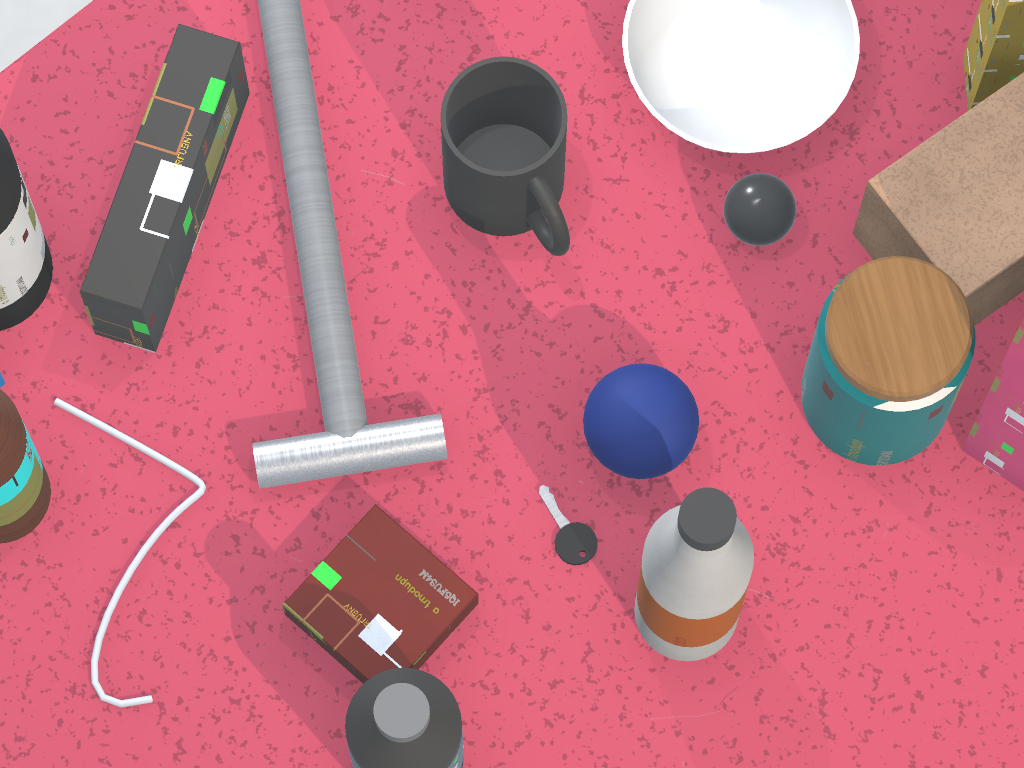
How long would a straight line from the hammer @ x=324, y=291 to point x=866, y=443 be? No need to be exact. 1 foot
Along the viewing direction, how far away is the ball @ x=759, y=209? No need to be exact. 7 feet
Tell me the distance from the camera to the box @ x=380, y=599. No need to be exact. 7 feet
